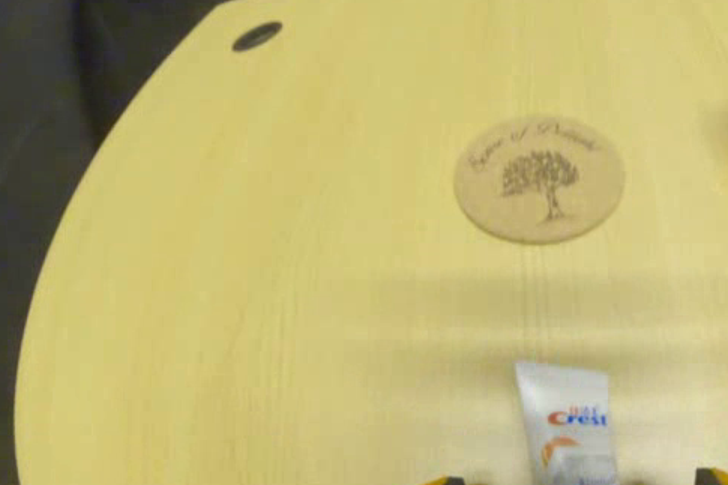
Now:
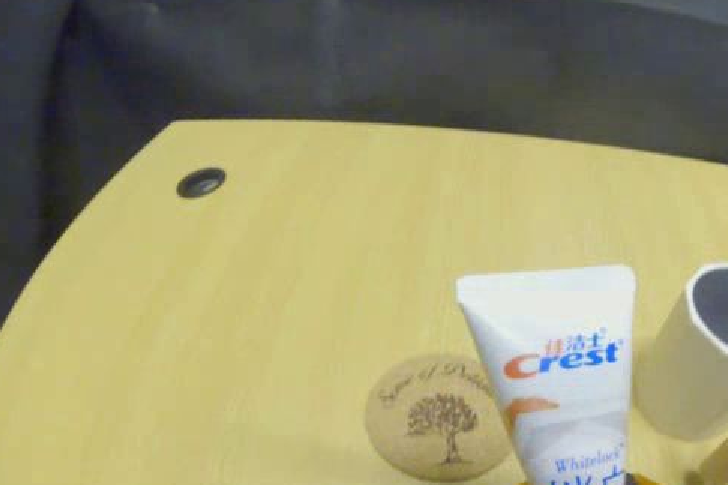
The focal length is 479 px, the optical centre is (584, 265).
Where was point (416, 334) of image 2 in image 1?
[503, 111]
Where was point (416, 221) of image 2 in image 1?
[488, 26]
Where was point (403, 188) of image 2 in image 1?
[468, 4]
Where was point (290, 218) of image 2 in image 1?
[355, 44]
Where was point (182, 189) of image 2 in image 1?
[238, 46]
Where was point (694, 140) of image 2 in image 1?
out of view
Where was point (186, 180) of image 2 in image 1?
[241, 39]
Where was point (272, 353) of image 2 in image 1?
[349, 150]
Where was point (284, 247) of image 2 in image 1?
[352, 66]
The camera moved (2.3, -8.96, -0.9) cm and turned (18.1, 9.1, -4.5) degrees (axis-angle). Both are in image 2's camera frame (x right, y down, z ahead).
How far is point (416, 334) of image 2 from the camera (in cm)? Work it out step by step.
Same point in image 1: (503, 111)
Lens distortion: too large to triangulate
Estimated depth ~ 36.2 cm
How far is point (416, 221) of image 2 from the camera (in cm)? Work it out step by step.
Same point in image 1: (488, 26)
Lens distortion: too large to triangulate
Estimated depth ~ 48.2 cm
